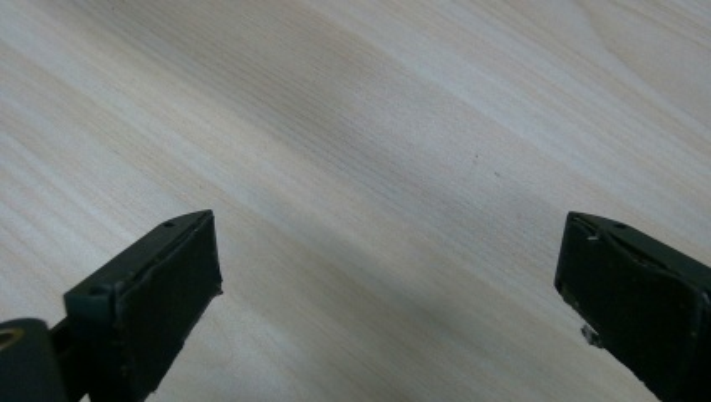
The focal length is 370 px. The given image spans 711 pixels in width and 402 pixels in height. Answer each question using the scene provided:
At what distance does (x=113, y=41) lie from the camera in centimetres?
14.6

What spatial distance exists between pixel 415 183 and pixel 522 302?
5.7 cm

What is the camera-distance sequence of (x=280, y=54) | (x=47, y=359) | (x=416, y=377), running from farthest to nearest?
(x=280, y=54) → (x=416, y=377) → (x=47, y=359)

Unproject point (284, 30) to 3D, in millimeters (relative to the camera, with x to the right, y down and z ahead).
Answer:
(-29, -69, 147)

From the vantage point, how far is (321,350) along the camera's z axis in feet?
0.417

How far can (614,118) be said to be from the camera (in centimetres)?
14.1

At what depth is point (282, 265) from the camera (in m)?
0.132

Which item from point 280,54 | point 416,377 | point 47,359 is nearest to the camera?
point 47,359

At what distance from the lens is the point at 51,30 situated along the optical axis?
0.482 feet

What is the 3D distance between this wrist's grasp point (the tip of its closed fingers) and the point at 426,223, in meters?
0.028

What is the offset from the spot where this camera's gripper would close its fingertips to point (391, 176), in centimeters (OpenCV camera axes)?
(0.5, -1.5, 2.5)

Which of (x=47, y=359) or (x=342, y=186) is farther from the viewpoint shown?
(x=342, y=186)

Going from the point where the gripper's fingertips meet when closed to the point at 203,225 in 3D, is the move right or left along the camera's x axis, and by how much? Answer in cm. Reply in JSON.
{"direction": "left", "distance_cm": 4.3}

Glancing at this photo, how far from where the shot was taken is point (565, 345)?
0.127 m

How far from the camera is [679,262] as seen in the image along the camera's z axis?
0.216 feet

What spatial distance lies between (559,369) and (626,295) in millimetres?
70

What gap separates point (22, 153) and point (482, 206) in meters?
0.176

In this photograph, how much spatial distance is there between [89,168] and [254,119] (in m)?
0.065

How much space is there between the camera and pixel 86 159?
138 mm

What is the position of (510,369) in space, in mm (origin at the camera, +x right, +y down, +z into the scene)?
(54, 59, 126)

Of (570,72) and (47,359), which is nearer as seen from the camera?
(47,359)

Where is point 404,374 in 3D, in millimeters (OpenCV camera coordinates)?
(17, 60, 126)

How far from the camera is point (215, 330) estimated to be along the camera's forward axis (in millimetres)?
128

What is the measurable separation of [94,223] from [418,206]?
0.120 m

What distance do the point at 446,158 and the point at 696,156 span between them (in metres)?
0.096

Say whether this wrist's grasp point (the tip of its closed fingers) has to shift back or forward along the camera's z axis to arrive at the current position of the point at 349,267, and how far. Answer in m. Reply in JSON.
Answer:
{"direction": "forward", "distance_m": 0.020}
